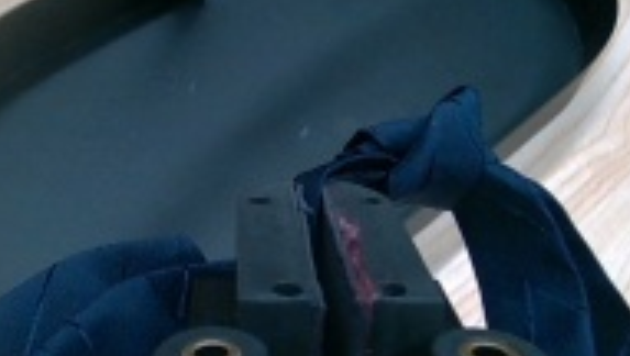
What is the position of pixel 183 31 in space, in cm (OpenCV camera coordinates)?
(-5.6, -6.1, 29.8)

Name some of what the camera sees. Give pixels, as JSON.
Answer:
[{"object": "dark blue bow tie", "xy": [509, 238]}]

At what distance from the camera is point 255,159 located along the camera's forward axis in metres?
0.263

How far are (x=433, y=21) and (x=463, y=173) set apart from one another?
207 mm

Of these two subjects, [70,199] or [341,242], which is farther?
[70,199]

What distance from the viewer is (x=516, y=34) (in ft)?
1.076

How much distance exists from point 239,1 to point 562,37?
0.471ft

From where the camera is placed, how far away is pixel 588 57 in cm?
30.8

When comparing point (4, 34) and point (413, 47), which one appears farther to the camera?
point (413, 47)

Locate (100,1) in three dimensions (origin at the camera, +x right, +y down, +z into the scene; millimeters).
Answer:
(-85, -70, 279)

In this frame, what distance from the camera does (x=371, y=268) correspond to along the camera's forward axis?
86 millimetres

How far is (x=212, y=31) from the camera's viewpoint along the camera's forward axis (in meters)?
0.301

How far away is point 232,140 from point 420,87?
8.3cm

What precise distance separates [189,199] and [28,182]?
0.186ft

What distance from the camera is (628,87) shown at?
322mm

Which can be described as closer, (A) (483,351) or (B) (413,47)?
(A) (483,351)

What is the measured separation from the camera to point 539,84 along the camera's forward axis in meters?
0.312

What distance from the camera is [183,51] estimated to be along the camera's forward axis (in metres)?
0.291
